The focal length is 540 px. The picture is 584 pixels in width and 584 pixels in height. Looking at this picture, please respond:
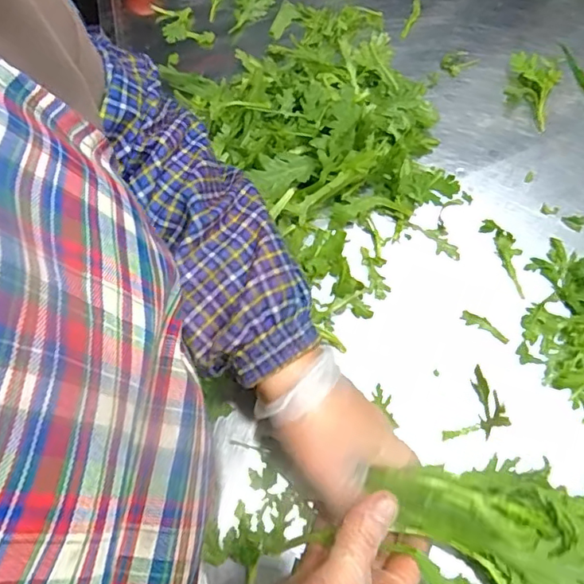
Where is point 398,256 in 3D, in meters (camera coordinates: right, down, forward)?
(0.096, -0.034, 0.483)

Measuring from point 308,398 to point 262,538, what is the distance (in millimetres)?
144

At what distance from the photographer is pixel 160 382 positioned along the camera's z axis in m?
0.26

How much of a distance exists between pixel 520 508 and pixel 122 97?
0.36m

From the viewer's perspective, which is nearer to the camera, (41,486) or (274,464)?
(41,486)

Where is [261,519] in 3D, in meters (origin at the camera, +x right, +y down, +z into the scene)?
(-0.022, 0.160, 0.407)

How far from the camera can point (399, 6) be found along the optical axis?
0.60 m

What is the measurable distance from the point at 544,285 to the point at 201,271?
0.30m

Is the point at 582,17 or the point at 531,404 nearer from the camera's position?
the point at 531,404

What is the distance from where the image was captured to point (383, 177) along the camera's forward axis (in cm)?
50.1

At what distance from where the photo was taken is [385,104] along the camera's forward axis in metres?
0.49

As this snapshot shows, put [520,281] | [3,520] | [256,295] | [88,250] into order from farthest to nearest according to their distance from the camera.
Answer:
[520,281]
[256,295]
[88,250]
[3,520]

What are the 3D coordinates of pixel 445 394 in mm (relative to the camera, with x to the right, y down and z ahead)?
(121, 78, 435)

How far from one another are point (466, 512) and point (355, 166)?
276 millimetres

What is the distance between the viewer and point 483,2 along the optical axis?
589 mm

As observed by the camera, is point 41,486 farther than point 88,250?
No

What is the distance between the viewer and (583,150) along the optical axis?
0.51 m

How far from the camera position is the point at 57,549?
0.550ft

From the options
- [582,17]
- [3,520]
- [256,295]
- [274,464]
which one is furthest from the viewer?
[582,17]

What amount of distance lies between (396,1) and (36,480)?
0.62m

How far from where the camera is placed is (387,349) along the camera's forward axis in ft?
1.48

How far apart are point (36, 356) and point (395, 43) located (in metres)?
0.55

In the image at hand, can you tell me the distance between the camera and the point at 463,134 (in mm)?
526
